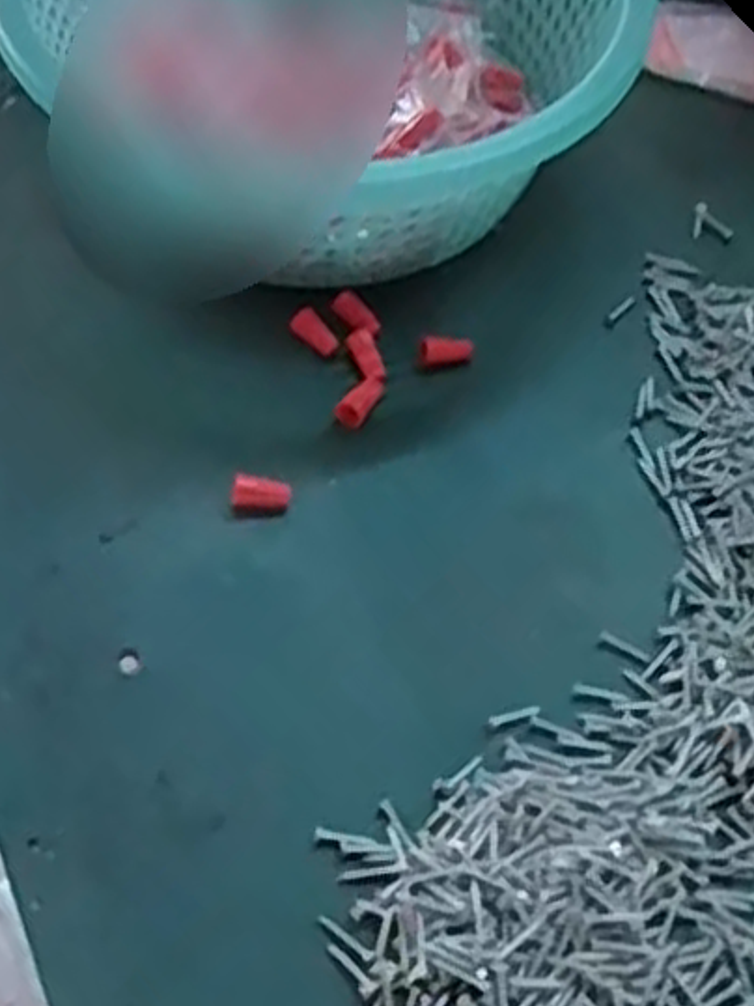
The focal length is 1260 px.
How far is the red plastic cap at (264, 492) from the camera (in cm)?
49.1
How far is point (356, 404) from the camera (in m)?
0.514
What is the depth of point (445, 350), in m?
0.530
